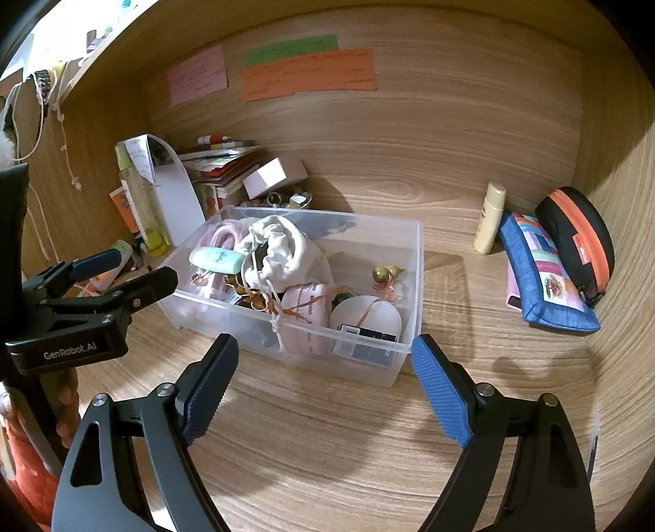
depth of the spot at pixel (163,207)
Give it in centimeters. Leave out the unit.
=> 36.3
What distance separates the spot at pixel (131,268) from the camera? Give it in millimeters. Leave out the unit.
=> 366
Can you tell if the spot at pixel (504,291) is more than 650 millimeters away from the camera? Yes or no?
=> no
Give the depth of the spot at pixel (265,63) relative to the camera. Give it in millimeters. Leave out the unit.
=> 279
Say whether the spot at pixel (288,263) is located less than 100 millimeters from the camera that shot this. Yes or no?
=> no
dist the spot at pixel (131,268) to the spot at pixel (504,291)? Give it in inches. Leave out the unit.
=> 23.6
